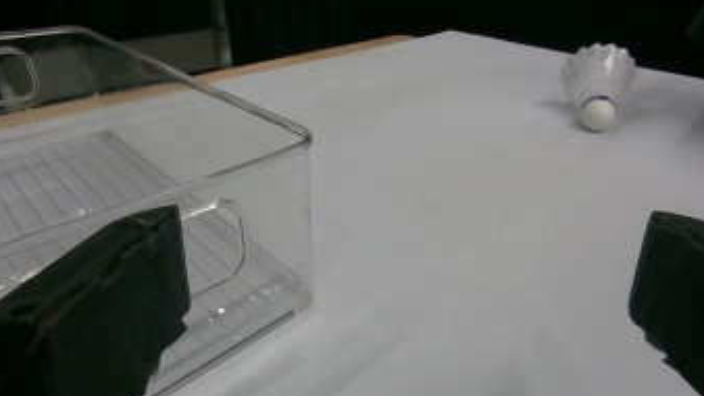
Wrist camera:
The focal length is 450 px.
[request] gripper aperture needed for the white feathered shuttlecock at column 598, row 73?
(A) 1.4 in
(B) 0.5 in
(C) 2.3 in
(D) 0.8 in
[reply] (C)
